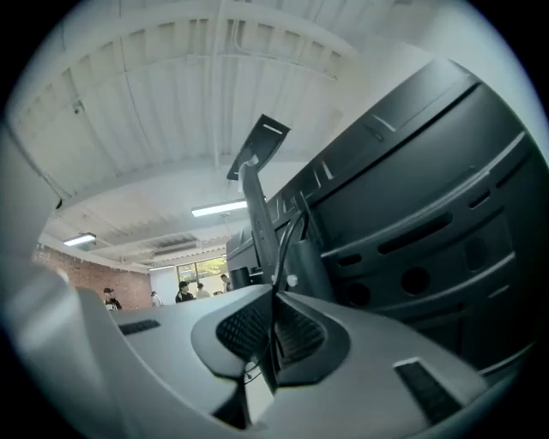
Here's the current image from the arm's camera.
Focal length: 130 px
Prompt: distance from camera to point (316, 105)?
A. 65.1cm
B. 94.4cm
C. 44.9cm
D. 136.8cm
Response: D. 136.8cm

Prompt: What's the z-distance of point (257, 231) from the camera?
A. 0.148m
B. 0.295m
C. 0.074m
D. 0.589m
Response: B. 0.295m

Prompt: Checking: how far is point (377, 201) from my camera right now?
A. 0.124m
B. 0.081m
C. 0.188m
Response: C. 0.188m

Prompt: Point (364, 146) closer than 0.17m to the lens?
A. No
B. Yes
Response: A. No

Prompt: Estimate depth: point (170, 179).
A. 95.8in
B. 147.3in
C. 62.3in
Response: C. 62.3in

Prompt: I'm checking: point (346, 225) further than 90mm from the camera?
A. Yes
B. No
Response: A. Yes

